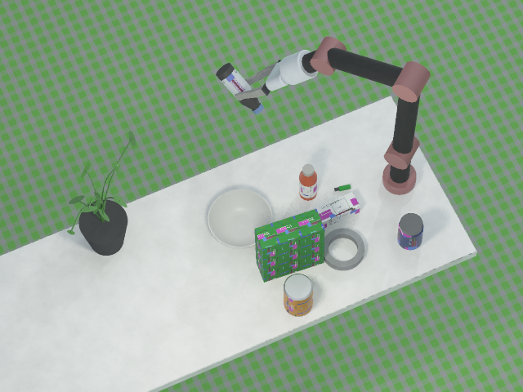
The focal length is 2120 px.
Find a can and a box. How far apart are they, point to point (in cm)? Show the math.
Can: at (298, 295), depth ≈ 526.7 cm
Box: at (289, 245), depth ≈ 525.7 cm
Offset across the image ≈ 12.6 cm
Depth offset = 526.7 - 525.7 = 1.0 cm
Total distance = √(offset across the image² + depth offset²) = √(12.6² + 1.0²) = 12.6 cm
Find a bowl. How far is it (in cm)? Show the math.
Location: (238, 217)
Edges: (219, 241), (257, 193)
Size in the image = √((257 - 219)² + (241 - 193)²) = 61 px
Real size ≈ 15.8 cm
Depth = focal length · real size / size in the image = 2120 · 15.8 / 61 = 549.1 cm
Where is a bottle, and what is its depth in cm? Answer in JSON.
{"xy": [238, 86], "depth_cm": 550.7}
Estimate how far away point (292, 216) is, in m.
5.258
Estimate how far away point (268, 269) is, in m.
5.343
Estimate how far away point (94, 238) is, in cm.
534.4
